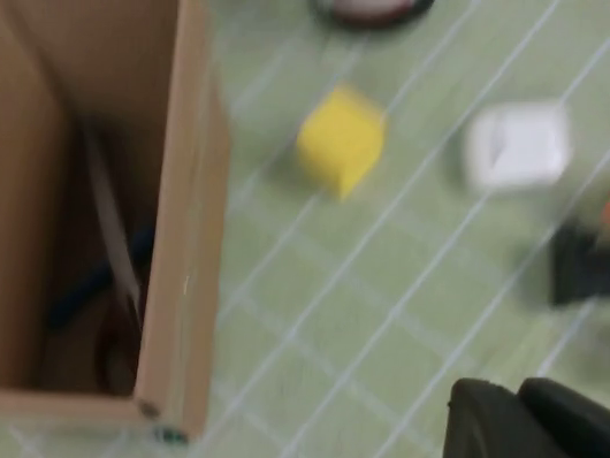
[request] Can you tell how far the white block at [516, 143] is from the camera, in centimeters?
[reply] 40.2 centimeters
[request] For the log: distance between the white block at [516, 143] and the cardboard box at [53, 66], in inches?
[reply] 10.7 inches
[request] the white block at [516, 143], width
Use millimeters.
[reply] 59 millimeters
